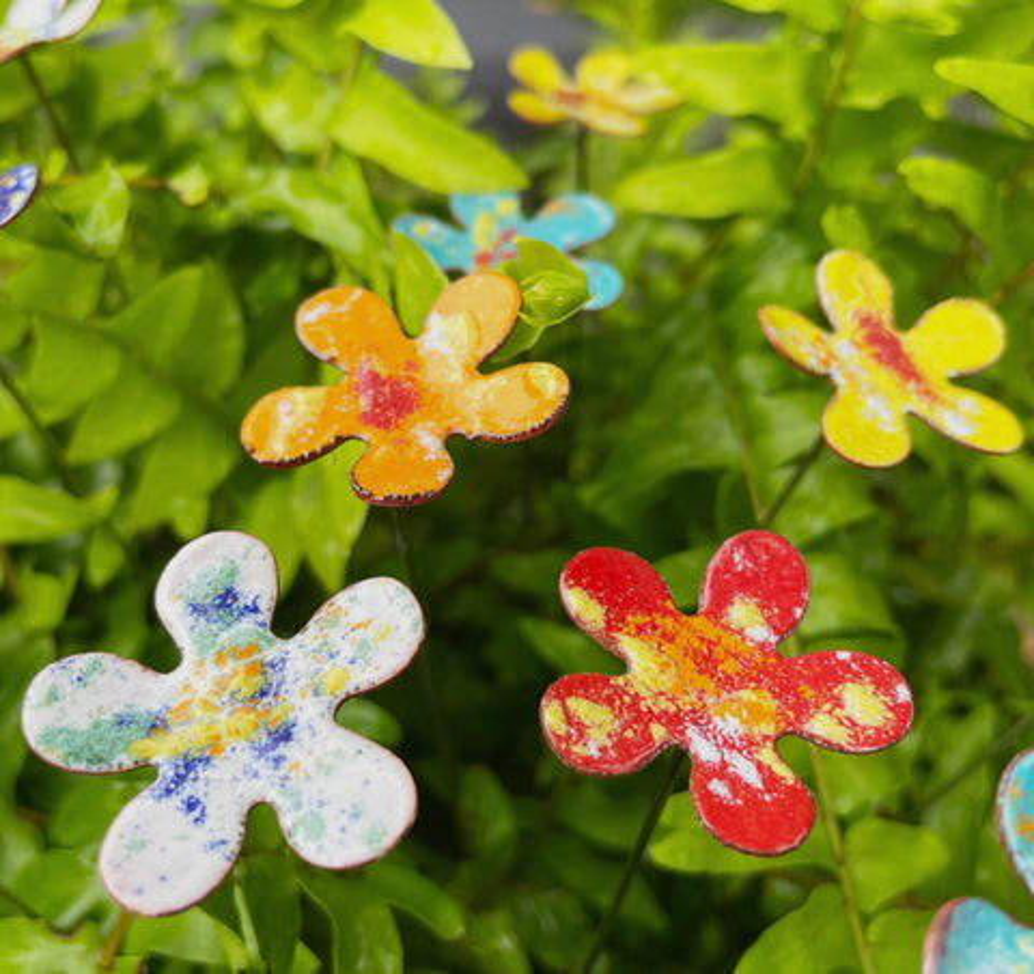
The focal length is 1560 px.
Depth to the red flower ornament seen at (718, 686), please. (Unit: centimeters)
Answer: 25.2 cm
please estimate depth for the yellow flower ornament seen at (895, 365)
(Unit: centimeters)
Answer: 30.0 cm
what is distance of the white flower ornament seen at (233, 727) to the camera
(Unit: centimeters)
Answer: 24.4 cm
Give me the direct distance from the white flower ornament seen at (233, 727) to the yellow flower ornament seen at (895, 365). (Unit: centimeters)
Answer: 14.3 cm
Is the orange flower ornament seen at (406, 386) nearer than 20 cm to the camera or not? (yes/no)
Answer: no
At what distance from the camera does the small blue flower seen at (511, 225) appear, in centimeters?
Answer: 36.8 cm
